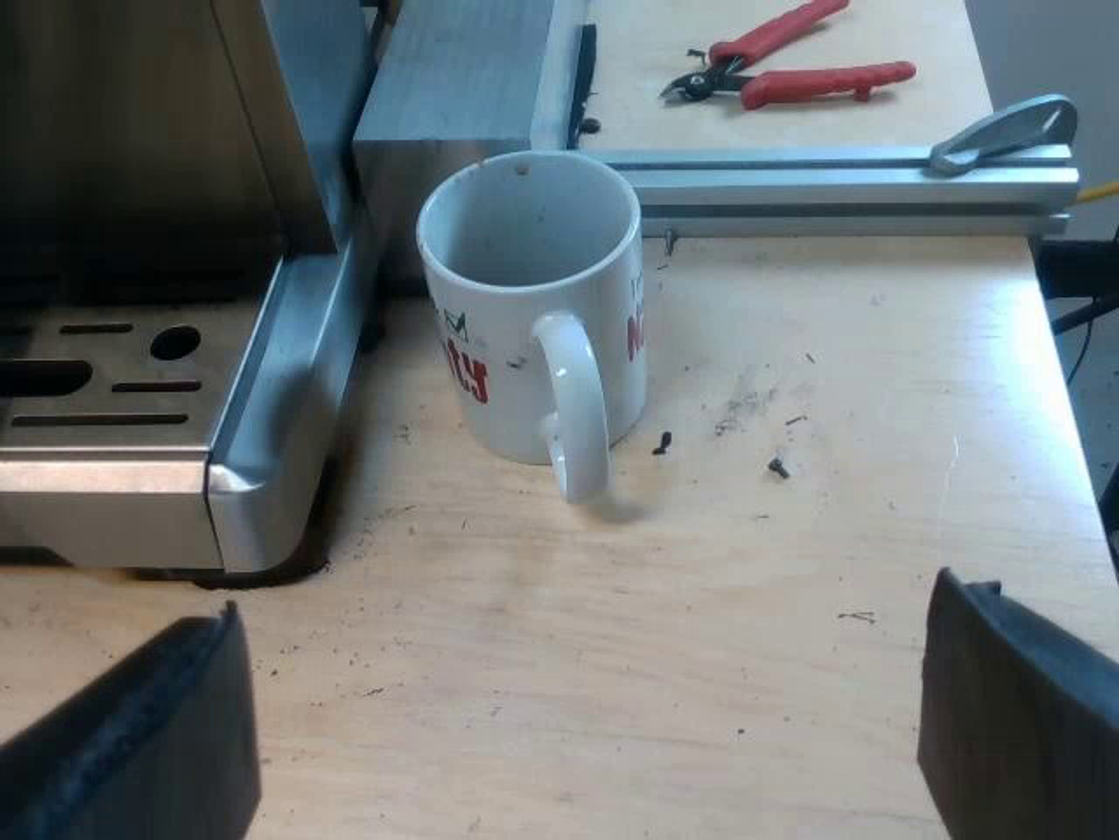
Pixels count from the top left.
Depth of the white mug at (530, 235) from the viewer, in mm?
441mm
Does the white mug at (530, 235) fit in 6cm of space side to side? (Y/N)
N
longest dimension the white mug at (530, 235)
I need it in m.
0.123m
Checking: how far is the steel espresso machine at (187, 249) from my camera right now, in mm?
458mm
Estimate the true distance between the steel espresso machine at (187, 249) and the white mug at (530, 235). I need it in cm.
14.7cm
